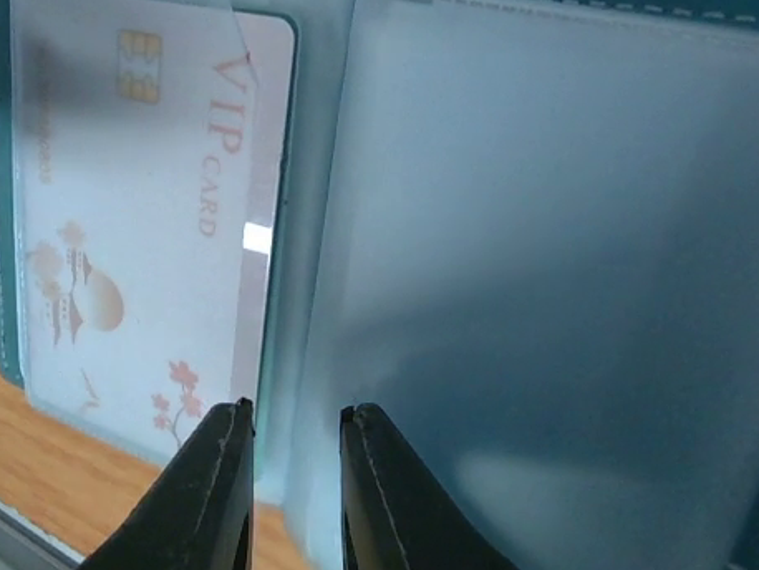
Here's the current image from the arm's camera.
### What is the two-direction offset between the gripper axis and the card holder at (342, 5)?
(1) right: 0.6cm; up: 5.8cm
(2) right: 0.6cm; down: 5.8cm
(1) right: 0.6cm; up: 5.8cm

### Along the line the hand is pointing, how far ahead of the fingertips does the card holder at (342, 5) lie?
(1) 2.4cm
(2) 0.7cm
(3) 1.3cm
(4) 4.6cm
(1) 2.4cm

